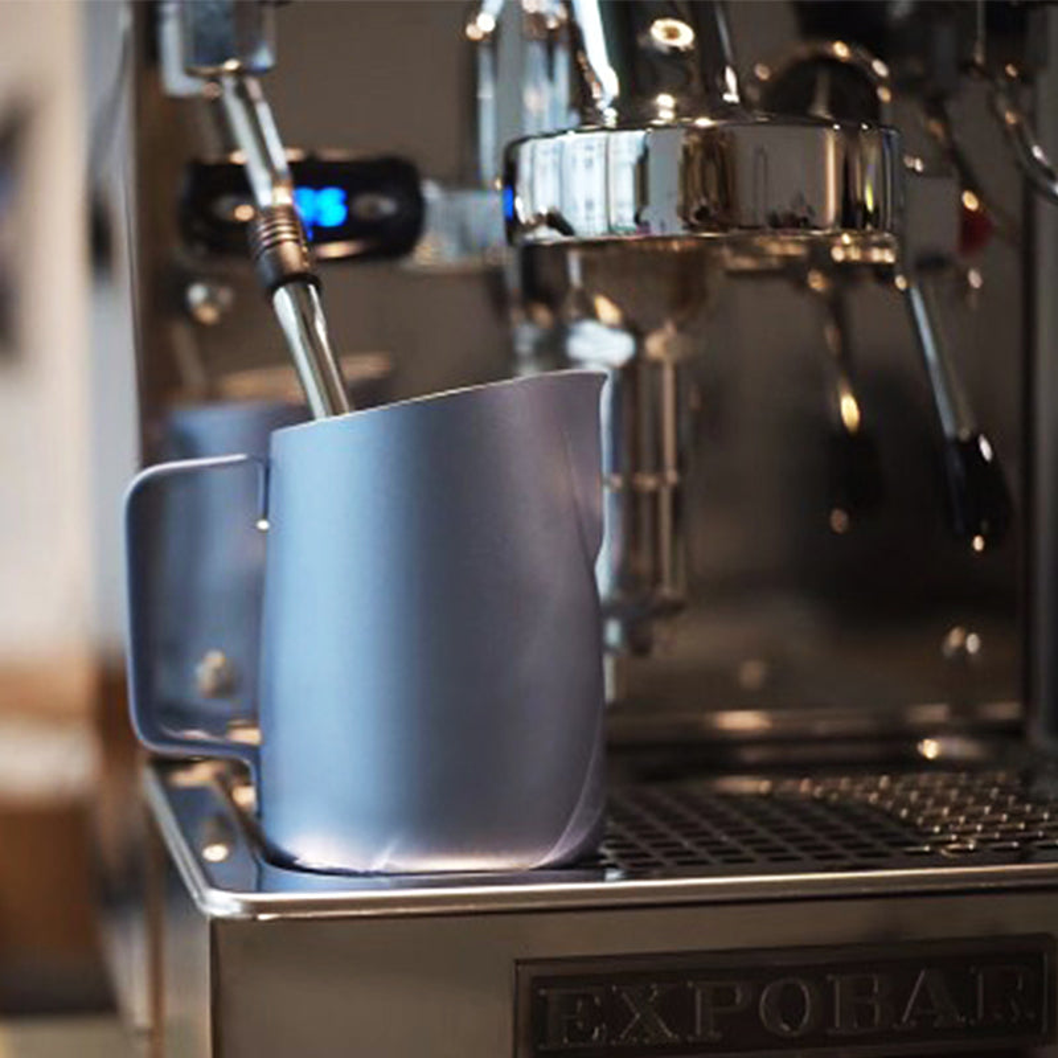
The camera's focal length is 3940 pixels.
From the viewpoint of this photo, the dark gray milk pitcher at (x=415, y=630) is 88.0 cm away.
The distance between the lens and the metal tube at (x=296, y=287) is 91.4 cm.
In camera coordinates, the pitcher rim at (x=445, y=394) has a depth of 87.5 cm.
